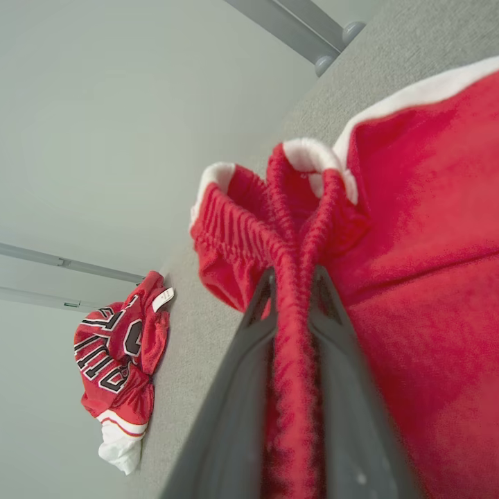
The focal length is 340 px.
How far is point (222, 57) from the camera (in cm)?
56.5
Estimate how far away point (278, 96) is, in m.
0.632
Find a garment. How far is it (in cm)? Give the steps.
Pixel: (123, 330)
Endpoints: (75, 360), (150, 375)
Apparent size = √((150 - 75)² + (375 - 360)²) = 76 px
Physical size ≈ 8.6 cm
Depth = focal length × physical size / apparent size = 340 × 8.6 / 76 = 38.5 cm
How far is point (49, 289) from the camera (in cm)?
103.1
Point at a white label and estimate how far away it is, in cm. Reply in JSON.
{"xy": [163, 299], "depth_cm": 43.2}
